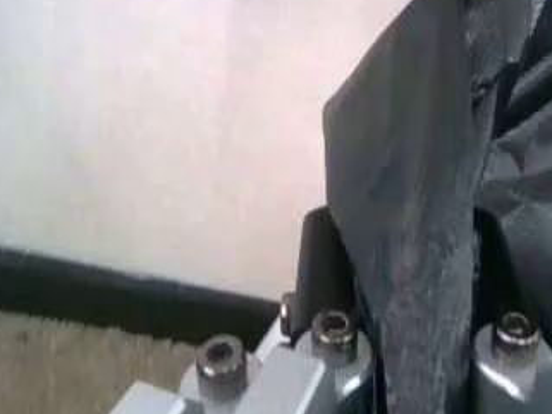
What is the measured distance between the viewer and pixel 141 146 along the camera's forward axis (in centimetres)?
41.8

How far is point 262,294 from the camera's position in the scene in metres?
0.495

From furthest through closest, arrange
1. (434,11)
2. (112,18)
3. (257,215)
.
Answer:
(257,215) → (112,18) → (434,11)

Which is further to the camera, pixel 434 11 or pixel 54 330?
pixel 54 330

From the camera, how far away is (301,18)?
370 mm

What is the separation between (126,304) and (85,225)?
67mm

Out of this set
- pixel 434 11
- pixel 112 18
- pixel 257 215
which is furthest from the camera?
pixel 257 215

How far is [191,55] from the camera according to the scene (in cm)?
38.3

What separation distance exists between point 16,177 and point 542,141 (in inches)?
15.59

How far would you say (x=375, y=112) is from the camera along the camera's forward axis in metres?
0.113

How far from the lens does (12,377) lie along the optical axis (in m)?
0.459

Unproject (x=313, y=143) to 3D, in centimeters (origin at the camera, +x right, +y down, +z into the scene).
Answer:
(3.0, -3.6, 42.0)

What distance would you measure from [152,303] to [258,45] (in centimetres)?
20.4

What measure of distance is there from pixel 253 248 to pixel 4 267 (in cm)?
19.7

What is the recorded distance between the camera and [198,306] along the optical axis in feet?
1.623

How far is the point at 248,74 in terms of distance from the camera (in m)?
0.390

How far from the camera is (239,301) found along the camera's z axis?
49.6cm

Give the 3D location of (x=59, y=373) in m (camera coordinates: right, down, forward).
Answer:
(-0.172, 0.101, 0.470)

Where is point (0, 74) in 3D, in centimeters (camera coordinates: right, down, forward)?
(-18.0, -6.6, 38.8)

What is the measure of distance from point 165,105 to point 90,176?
76 millimetres

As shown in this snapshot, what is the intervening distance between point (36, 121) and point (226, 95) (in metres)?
0.132

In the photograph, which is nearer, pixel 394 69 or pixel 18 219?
pixel 394 69

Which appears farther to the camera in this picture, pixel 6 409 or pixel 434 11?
pixel 6 409
